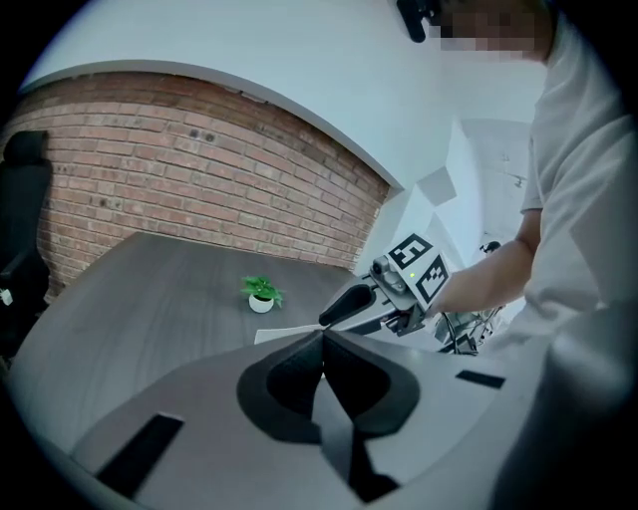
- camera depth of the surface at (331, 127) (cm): 54.4
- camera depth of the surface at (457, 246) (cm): 195.9
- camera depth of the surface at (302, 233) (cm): 82.9
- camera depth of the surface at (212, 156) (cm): 48.1
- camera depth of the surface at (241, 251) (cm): 68.6
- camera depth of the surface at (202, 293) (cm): 33.4
